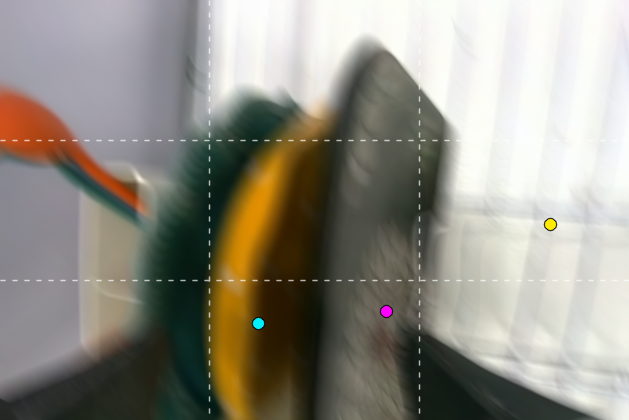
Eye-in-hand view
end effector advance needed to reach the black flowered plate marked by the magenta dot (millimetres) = 36
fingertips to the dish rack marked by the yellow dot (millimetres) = 243
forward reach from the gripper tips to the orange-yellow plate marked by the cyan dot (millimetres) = 18
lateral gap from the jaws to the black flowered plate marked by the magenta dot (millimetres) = right by 41
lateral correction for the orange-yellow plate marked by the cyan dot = left
